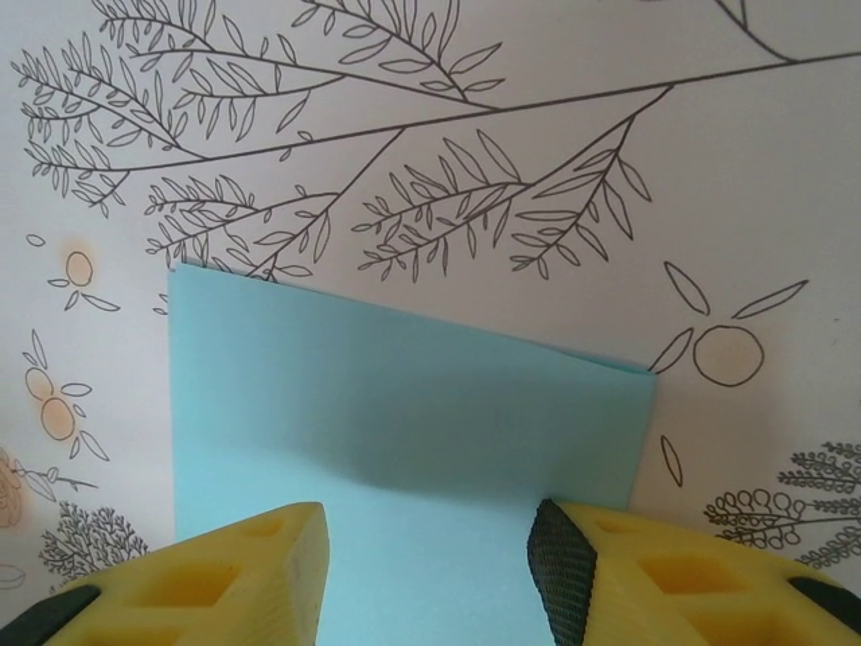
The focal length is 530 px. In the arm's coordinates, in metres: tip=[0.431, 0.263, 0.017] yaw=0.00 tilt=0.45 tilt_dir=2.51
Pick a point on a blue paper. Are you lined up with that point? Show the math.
Blue paper: pixel (432, 431)
Where the gripper would land: (450, 509)
Gap right in the image ~ -0.003 m
Gap up in the image ~ 0.015 m
Image right, in the arm's axes = (cos(yaw), sin(yaw)) = (cos(0.00), sin(0.00)) = (1.000, 0.000)
Image up, in the arm's axes = (-sin(yaw), cos(yaw)) = (0.000, 1.000)
Move = gap right * image right + gap up * image up = -0.003 * (1.000, 0.000) + 0.015 * (0.000, 1.000) = (-0.003, 0.015) m
Goal = tip + move = (0.431, 0.263) + (-0.003, 0.015) = (0.428, 0.278) m
Length of the move = sqrt((-0.003)**2 + 0.015**2) = 0.015 m
Lined up (within 0.02 m)? 0.015 < 0.02, so yes
